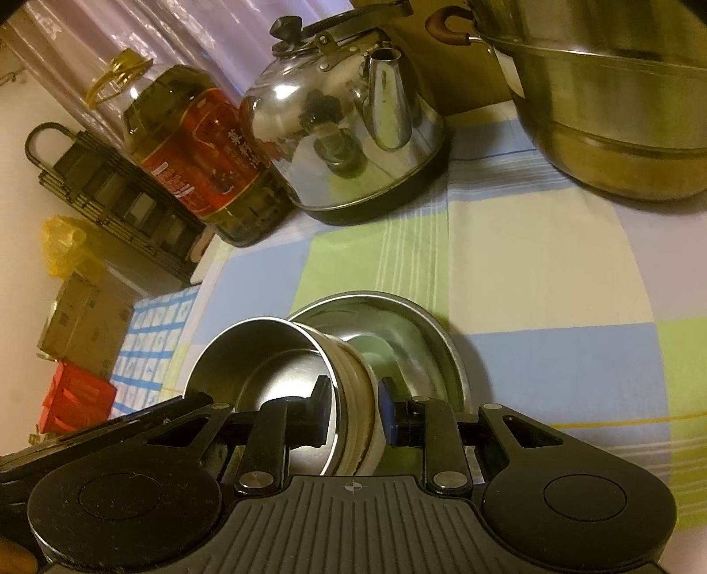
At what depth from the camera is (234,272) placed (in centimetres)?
46.5

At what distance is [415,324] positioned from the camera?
9.61 inches

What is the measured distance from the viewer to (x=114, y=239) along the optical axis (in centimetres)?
157.4

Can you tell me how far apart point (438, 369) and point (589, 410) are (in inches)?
4.41

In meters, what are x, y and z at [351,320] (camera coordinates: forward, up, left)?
(0.279, -0.014, 0.000)

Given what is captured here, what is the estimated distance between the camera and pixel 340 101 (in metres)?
0.273

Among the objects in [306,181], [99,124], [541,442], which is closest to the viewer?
[541,442]

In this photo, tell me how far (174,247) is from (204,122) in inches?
76.31

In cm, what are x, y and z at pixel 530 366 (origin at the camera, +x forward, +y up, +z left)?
(20.4, -4.3, -12.5)

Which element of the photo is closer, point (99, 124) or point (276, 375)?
point (276, 375)

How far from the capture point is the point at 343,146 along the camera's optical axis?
0.308 m

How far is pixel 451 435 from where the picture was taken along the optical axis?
0.076 m

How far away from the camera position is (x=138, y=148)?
32.7 centimetres

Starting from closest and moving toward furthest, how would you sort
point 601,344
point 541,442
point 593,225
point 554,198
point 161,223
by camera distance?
point 541,442, point 601,344, point 593,225, point 554,198, point 161,223

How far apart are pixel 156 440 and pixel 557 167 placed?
0.356 metres

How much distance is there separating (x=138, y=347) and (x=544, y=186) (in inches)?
56.74

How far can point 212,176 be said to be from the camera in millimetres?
381

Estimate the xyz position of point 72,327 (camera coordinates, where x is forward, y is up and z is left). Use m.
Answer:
(1.079, -0.101, 1.246)

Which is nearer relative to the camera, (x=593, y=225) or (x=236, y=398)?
(x=236, y=398)

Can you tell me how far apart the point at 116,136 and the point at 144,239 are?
0.708m

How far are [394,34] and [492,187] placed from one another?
0.203 metres

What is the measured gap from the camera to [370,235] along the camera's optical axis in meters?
0.361

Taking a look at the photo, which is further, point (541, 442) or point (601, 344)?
point (601, 344)
